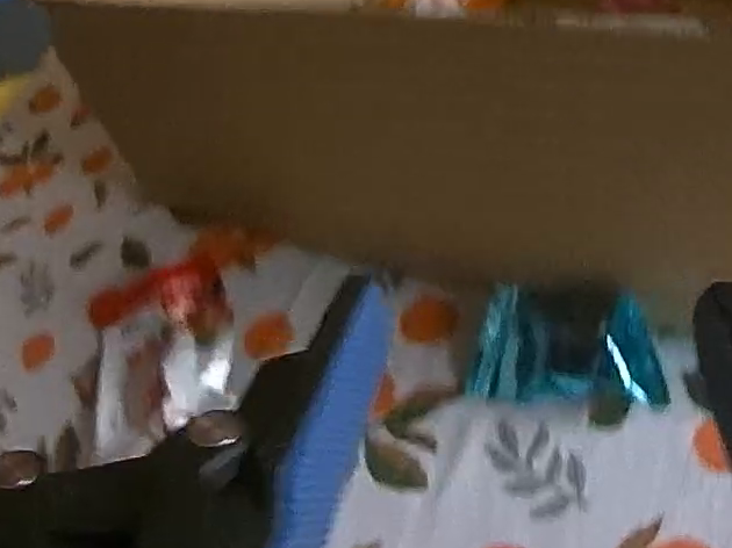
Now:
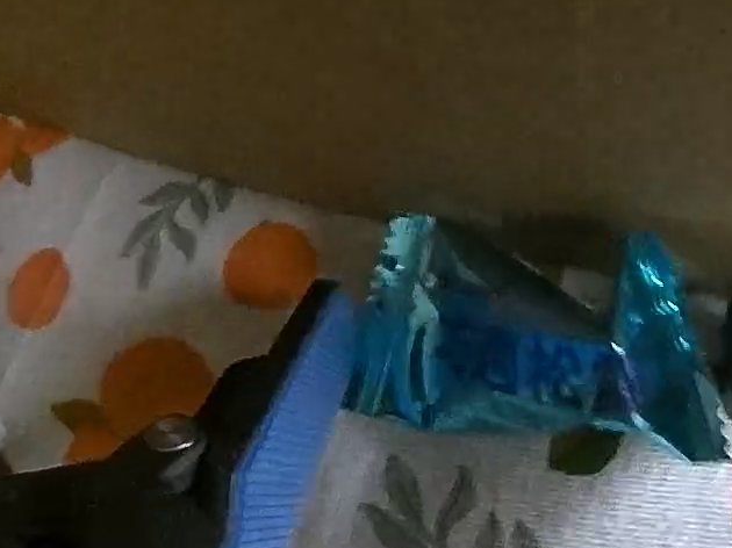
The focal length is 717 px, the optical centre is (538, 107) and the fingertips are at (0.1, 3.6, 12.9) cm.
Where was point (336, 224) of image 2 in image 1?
[466, 295]
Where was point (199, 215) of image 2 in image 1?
[382, 292]
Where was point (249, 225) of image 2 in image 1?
[414, 298]
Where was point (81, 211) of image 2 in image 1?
[298, 289]
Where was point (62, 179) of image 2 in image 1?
[282, 268]
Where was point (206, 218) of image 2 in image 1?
[386, 294]
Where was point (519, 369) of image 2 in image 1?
[571, 360]
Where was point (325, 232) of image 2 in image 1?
[461, 300]
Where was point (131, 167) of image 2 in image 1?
[330, 262]
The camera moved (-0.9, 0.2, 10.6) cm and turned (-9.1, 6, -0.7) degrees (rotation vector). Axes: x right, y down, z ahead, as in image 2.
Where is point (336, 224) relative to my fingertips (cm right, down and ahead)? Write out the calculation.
Match in image 1: (466, 295)
Lens distortion: too large to triangulate
Estimated depth: about 13.9 cm
Right of the camera: about -4.1 cm
Down from the camera: about 2.4 cm
From the fingertips = (right, down, depth) - fingertips = (-4.1, 2.4, 13.9) - (0.1, 3.6, 12.9) = (-4.2, -1.2, 1.0) cm
Would the fingertips close on that exact spot? maybe
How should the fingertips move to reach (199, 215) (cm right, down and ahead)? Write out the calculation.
Match in image 1: (382, 292)
Lens distortion: too large to triangulate
Estimated depth: about 14.2 cm
Right of the camera: about -7.4 cm
Down from the camera: about 2.4 cm
From the fingertips = (right, down, depth) - fingertips = (-7.4, 2.4, 14.2) - (0.1, 3.6, 12.9) = (-7.5, -1.2, 1.3) cm
Would the fingertips close on that exact spot? no
